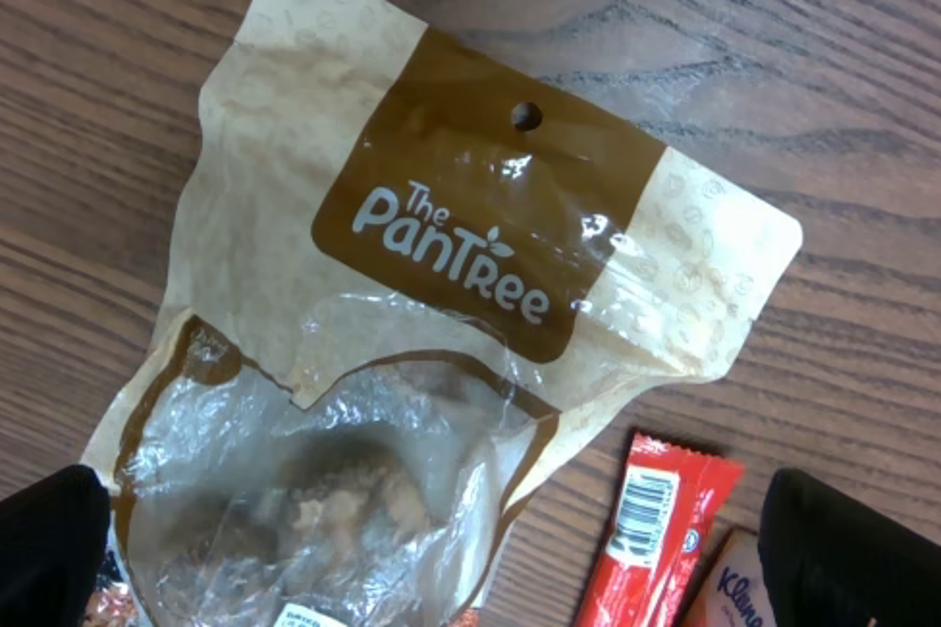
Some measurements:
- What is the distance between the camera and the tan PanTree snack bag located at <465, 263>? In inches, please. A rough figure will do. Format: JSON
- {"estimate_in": 6}
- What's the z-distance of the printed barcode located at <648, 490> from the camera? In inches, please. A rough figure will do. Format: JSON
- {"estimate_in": 7}
